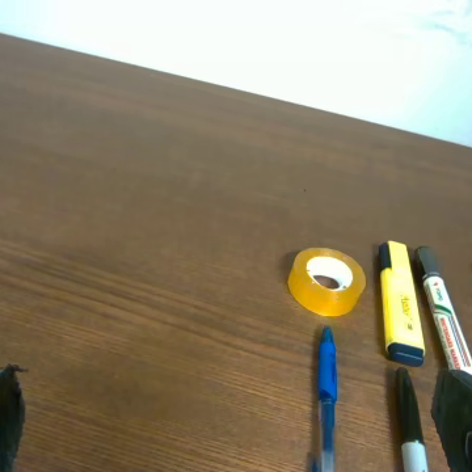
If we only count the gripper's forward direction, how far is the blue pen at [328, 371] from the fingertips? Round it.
13 cm
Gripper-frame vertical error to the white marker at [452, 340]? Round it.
12 cm down
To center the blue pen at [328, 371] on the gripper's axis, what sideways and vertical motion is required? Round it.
6 cm to the right, 12 cm down
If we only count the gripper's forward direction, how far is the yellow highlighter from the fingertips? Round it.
17 cm
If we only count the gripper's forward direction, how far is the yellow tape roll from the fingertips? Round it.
22 cm
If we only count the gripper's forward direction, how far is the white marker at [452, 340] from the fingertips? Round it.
17 cm
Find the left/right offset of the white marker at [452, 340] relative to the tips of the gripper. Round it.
15 cm to the right
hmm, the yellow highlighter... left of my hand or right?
right
